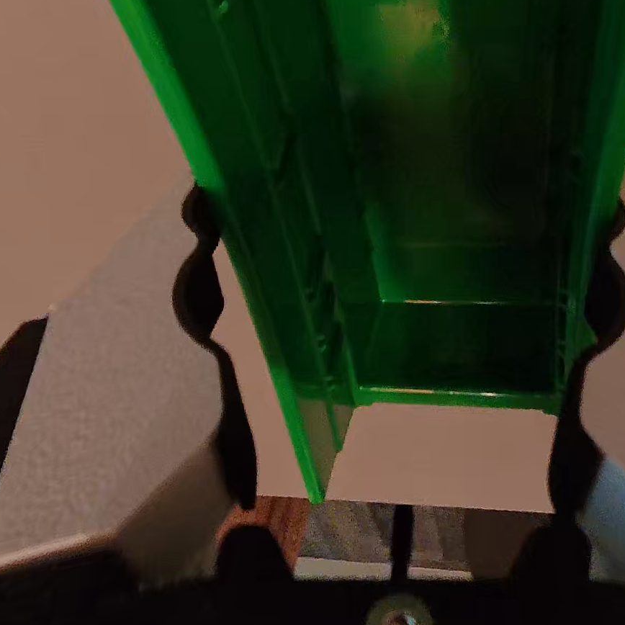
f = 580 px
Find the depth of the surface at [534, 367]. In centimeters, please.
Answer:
21.3 cm
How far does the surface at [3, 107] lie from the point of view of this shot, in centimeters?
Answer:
25.7 cm
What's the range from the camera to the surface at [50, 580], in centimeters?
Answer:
6.6 cm
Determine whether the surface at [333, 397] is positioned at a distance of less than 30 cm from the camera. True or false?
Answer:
True
